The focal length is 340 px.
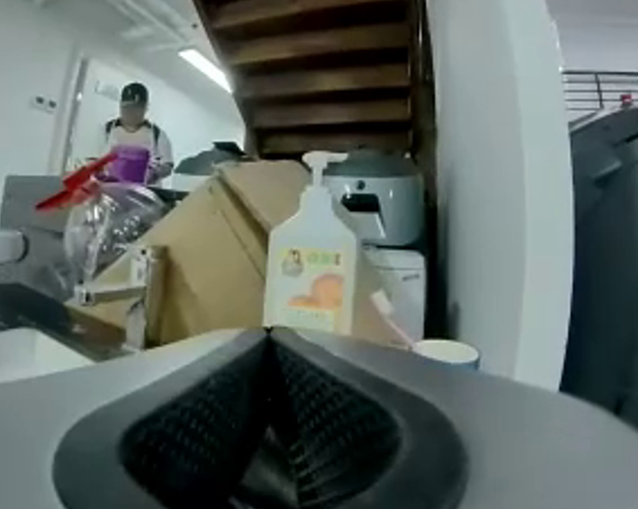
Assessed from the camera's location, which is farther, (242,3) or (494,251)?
(242,3)

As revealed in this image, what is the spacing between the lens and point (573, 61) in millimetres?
5482

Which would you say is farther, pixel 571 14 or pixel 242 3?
pixel 571 14

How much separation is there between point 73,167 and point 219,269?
256.1cm

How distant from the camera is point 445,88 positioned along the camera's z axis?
165.0cm

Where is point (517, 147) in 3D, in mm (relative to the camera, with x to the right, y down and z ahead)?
(398, -189, 616)

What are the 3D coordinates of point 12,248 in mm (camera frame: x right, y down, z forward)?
(-216, 10, 191)

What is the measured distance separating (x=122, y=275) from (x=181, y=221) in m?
0.18

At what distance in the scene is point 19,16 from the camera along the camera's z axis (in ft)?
4.70

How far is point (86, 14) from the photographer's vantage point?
6.218 feet

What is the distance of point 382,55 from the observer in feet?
6.01

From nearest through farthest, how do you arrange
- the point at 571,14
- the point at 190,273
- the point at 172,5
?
the point at 190,273, the point at 172,5, the point at 571,14

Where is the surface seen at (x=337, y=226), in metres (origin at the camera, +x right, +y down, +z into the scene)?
(0.020, -0.031, 0.384)

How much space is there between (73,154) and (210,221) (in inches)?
100.52

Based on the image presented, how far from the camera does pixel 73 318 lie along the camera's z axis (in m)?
0.59

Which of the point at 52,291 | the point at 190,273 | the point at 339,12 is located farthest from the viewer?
the point at 339,12

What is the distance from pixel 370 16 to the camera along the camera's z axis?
1618 mm

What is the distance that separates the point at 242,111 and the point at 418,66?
51.00 inches

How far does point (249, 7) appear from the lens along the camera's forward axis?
160.4 centimetres

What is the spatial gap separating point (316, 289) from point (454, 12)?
1287 mm

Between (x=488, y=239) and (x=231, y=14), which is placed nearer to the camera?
(x=488, y=239)

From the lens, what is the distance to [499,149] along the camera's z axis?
0.74 metres

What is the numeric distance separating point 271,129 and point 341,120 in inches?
22.81
